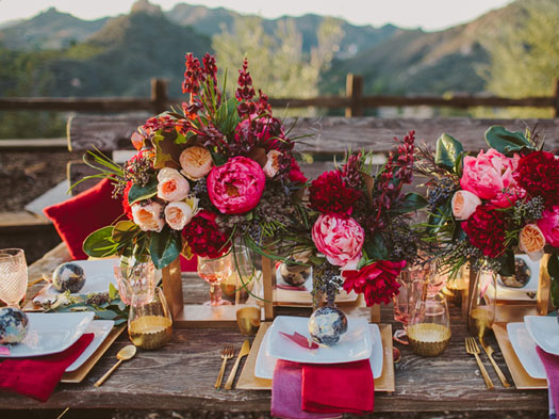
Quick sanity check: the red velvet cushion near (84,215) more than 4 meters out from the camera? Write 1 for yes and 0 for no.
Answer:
0
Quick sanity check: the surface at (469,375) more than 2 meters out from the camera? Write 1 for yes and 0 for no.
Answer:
0
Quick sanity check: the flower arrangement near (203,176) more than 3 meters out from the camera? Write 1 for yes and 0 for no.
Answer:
0
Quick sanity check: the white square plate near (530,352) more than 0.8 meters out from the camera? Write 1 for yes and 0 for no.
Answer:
1
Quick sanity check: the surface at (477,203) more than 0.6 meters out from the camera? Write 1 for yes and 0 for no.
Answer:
1
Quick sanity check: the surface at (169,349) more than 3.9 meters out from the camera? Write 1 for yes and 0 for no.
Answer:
0
